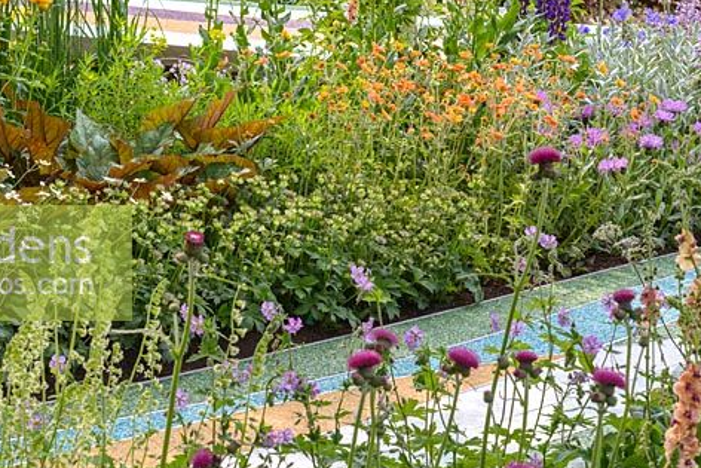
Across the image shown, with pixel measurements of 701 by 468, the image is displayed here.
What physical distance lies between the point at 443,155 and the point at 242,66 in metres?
0.92

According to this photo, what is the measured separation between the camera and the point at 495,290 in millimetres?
5208

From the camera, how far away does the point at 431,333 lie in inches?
187

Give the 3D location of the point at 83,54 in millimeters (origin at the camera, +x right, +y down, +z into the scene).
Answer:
(-1106, -746, 5891)

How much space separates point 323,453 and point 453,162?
3.36m

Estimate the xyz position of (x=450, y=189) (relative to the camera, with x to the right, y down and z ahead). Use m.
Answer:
(0.36, -0.16, 5.14)

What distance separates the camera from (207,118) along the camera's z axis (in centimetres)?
522

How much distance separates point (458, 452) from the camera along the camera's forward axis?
261cm

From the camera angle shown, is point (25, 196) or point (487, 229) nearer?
point (25, 196)

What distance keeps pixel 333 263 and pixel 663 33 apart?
2.90 metres

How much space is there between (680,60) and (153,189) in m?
3.00

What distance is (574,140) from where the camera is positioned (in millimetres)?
5809

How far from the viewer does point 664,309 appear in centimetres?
516

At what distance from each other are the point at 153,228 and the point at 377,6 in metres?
2.05

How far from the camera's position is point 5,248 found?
14.1ft

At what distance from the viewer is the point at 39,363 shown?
223cm

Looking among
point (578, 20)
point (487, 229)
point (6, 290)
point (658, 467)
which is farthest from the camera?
point (578, 20)

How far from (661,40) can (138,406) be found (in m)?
4.92

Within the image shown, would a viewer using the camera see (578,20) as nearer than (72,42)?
No

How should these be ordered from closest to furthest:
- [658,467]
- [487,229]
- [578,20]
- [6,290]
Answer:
[658,467]
[6,290]
[487,229]
[578,20]

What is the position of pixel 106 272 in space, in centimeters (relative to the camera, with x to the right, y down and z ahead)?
(-37, 6, 217)

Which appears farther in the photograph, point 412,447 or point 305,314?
point 305,314

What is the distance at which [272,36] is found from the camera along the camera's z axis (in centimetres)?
585
